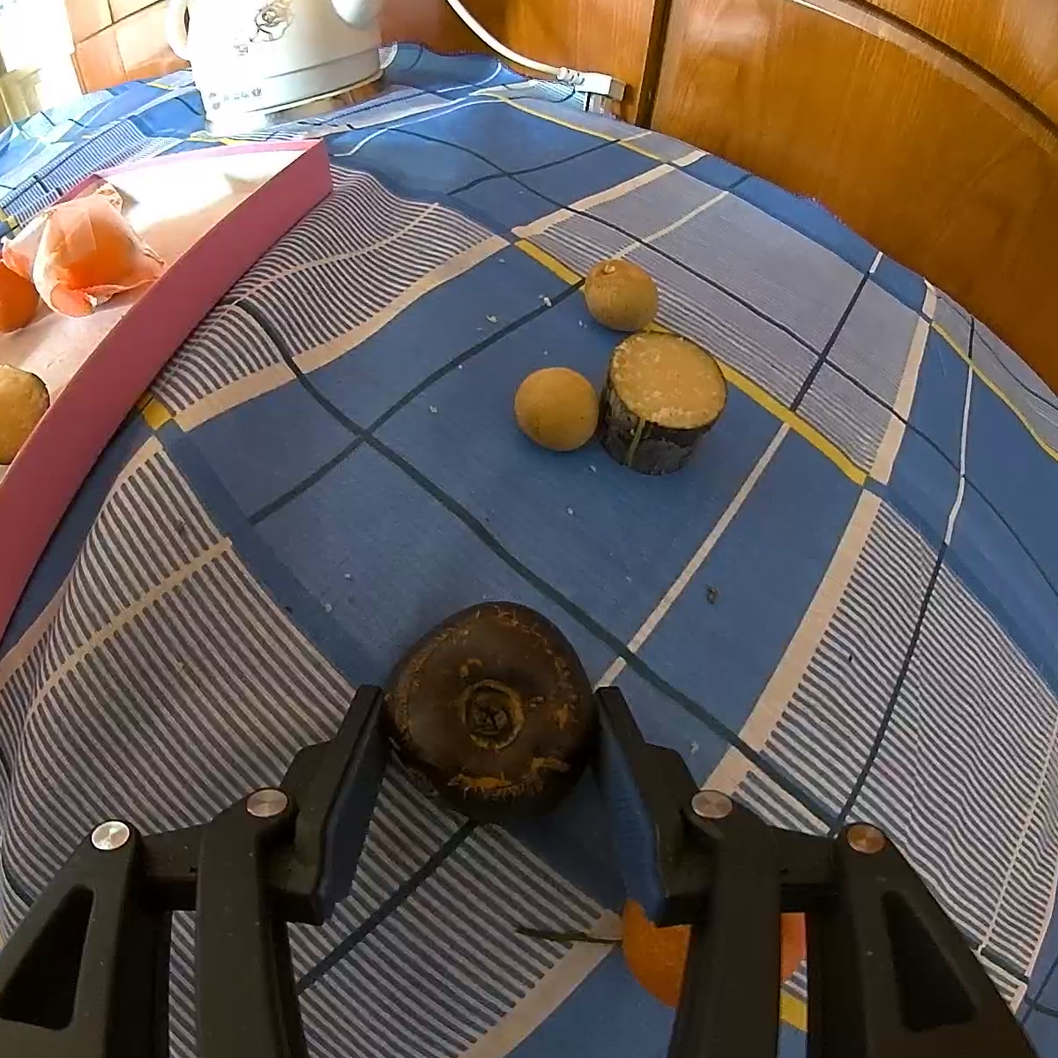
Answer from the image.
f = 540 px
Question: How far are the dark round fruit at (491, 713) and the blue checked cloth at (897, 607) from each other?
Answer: approx 0.134 m

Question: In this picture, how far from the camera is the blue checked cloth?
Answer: 0.135 m or so.

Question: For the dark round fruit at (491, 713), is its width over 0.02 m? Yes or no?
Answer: yes

